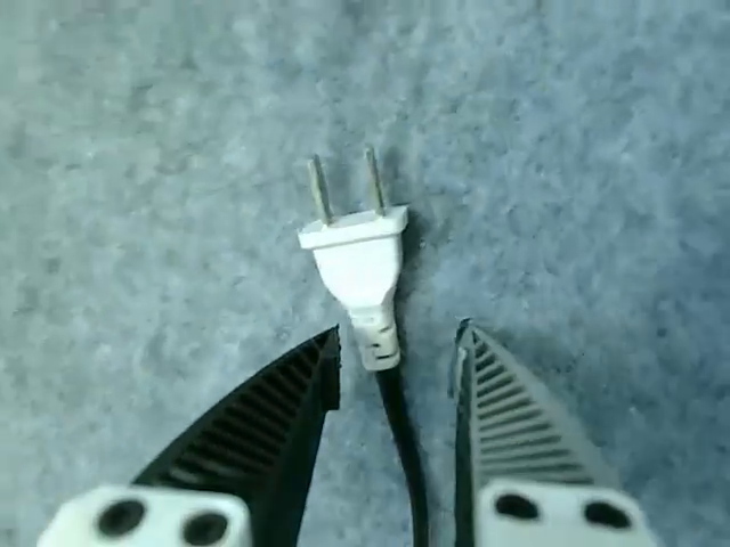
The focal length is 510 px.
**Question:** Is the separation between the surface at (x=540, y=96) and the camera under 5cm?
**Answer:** nope

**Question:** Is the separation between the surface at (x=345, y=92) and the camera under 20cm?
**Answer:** yep

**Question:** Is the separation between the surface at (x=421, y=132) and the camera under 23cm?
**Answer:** yep

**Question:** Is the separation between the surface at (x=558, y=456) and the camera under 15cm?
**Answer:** yep

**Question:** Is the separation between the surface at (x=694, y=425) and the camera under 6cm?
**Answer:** nope

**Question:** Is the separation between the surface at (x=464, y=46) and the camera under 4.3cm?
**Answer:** nope

